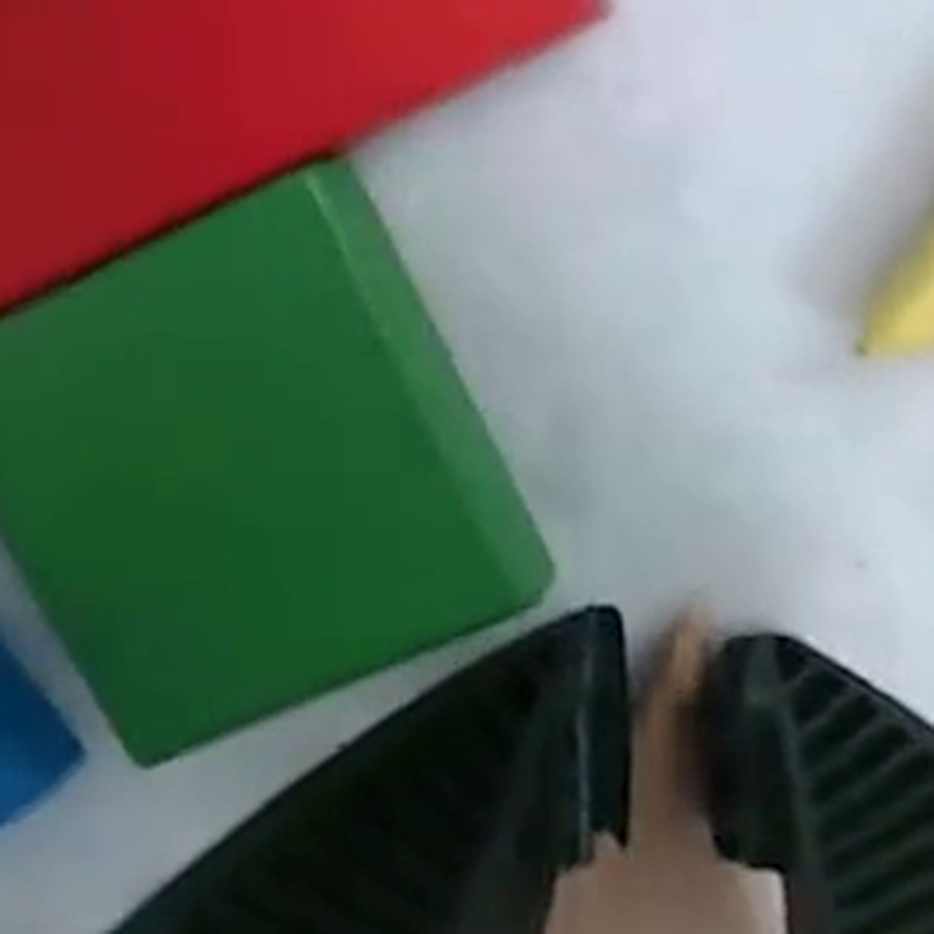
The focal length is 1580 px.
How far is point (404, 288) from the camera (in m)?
0.121
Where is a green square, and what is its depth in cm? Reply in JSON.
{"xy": [229, 449], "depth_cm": 11.8}
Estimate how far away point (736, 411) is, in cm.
12.3
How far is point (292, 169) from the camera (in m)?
0.114
